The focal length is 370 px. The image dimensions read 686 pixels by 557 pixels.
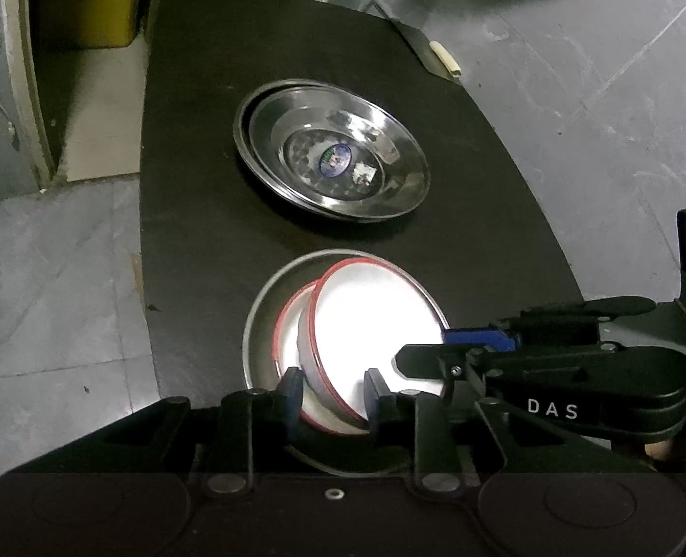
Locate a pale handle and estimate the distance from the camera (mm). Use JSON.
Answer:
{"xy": [445, 57], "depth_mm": 544}

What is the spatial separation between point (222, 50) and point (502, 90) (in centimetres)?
41.5

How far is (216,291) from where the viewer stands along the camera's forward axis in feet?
0.749

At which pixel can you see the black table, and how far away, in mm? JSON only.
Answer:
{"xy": [194, 187], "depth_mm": 255}

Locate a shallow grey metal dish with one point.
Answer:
(257, 323)

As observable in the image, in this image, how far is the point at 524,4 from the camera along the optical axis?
1.295 ft

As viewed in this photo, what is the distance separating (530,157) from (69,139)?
138.4 centimetres

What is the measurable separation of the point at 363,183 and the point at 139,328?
2.671 feet

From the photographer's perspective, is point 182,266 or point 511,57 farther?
point 511,57

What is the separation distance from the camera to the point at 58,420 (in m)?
0.662

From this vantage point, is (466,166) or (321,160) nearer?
(321,160)

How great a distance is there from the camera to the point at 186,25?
343 mm

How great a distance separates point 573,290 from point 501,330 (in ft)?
1.001

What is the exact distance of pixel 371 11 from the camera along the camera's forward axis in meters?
0.664

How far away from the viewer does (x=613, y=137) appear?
13.67 inches

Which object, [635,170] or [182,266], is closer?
[182,266]

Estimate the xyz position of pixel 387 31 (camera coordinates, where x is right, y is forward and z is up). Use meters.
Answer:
(0.082, 0.542, 0.442)

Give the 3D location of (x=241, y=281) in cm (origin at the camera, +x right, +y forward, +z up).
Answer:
(-6.8, 23.9, -0.2)

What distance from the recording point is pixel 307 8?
0.474m

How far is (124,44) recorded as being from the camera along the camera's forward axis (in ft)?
4.013
